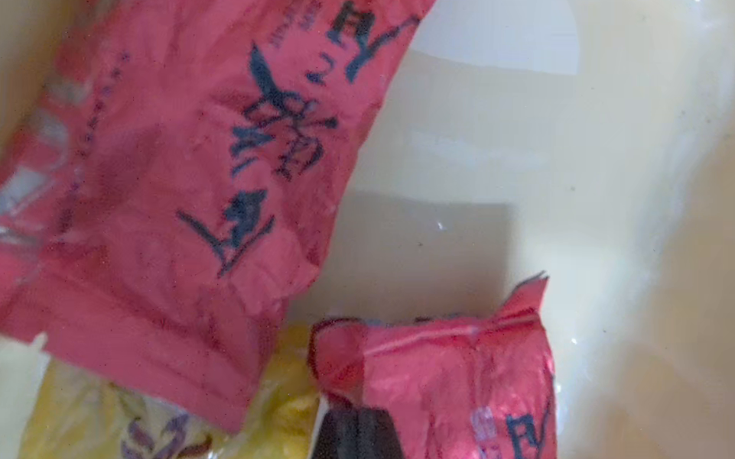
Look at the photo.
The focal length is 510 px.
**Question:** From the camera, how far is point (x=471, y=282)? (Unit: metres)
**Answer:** 0.130 metres

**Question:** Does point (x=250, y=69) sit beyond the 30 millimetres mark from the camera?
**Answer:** yes

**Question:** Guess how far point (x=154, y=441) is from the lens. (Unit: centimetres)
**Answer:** 10.1 centimetres

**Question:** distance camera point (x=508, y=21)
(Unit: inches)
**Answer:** 4.3 inches

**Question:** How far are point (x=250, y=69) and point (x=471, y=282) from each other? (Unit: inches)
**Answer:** 3.0 inches

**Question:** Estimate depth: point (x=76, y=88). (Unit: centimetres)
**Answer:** 7.6 centimetres

